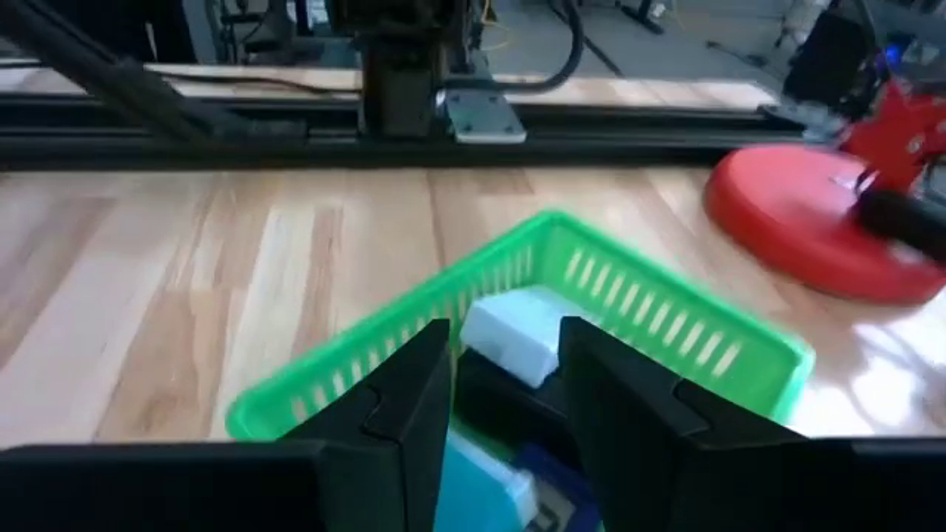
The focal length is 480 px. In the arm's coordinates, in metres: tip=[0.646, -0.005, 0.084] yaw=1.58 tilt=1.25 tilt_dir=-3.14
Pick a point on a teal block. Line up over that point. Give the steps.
Teal block: pixel (476, 472)
Spot straight below the gripper: (503, 463)
Offset right in the picture ≈ -0.007 m
Offset up in the picture ≈ -0.003 m
Picture right, in the arm's axes = (cos(yaw), sin(yaw)) = (cos(1.58), sin(1.58)) = (-0.009, 1.000)
Picture up, in the arm's axes = (-sin(yaw), cos(yaw)) = (-1.000, -0.009)
Move = offset right × picture right + offset up × picture up = -0.007 × (-0.009, 1.000) + (-0.003) × (-1.000, -0.009) = (0.003, -0.007) m
New position = tip + move = (0.646, -0.005) + (0.003, -0.007) = (0.649, -0.012) m
Distance to move = √(0.003² + (-0.007)²) = 0.008 m
Lined up already (within 0.02 m)? 0.008 < 0.02, so yes
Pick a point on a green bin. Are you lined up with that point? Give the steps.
Green bin: pixel (636, 316)
Spot straight below the gripper: (503, 463)
Offset right in the picture ≈ 0.061 m
Offset up in the picture ≈ 0.072 m
Picture right, in the arm's axes = (cos(yaw), sin(yaw)) = (cos(1.58), sin(1.58)) = (-0.009, 1.000)
Picture up, in the arm's axes = (-sin(yaw), cos(yaw)) = (-1.000, -0.009)
Move = offset right × picture right + offset up × picture up = 0.061 × (-0.009, 1.000) + 0.072 × (-1.000, -0.009) = (-0.073, 0.060) m
New position = tip + move = (0.646, -0.005) + (-0.073, 0.060) = (0.573, 0.055) m
Distance to move = √((-0.073)² + 0.060²) = 0.094 m
Lined up (within 0.02 m)? 0.094 ≥ 0.02, so no
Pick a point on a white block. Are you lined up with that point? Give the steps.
White block: pixel (515, 333)
Spot straight below the gripper: (503, 463)
Offset right in the picture ≈ 0.005 m
Offset up in the picture ≈ 0.041 m
Picture right, in the arm's axes = (cos(yaw), sin(yaw)) = (cos(1.58), sin(1.58)) = (-0.009, 1.000)
Picture up, in the arm's axes = (-sin(yaw), cos(yaw)) = (-1.000, -0.009)
Move = offset right × picture right + offset up × picture up = 0.005 × (-0.009, 1.000) + 0.041 × (-1.000, -0.009) = (-0.041, 0.005) m
New position = tip + move = (0.646, -0.005) + (-0.041, 0.005) = (0.605, 0.000) m
Distance to move = √((-0.041)² + 0.005²) = 0.041 m
Lined up (within 0.02 m)? 0.041 ≥ 0.02, so no
